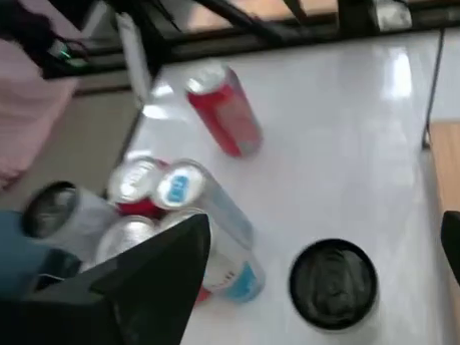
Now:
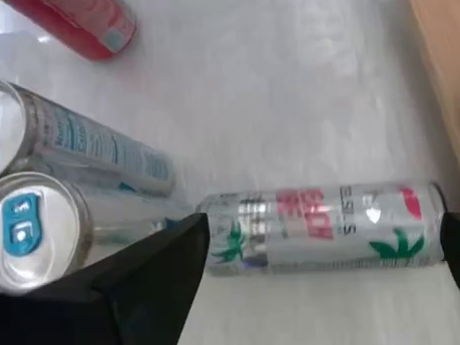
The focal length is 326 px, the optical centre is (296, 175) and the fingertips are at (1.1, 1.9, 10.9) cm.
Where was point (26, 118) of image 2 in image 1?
[202, 184]
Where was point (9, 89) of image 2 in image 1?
[201, 168]
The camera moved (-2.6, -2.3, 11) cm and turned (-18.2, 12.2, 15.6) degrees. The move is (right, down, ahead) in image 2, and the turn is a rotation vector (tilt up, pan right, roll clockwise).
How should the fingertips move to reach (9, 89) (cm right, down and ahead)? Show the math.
Match in image 1: (201, 168)
Lens distortion: small
With the camera's turn undone = (201, 168) rotated by (18.2, -12.2, -15.6) degrees = (99, 96)
Shift in x = 99 − 9 = 90 px
Pixels from centre = 99 − 296 = -197 px
Depth = (focal length × move right − pixels from centre × move ahead) / shift = (326 × (-2.6) − (-197) × 11) / 90 = (-847.6 − (-2167)) / 90 = 1319.4 / 90 = 14.7 cm
Right of the camera ≈ -13.1 cm
Down from the camera ≈ -3.9 cm
Offset = (right, down, depth) − fingertips = (-13.1, -3.9, 14.7) − (1.1, 1.9, 10.9) = (-14.2, -5.8, 3.8) cm
Between the fingers? no
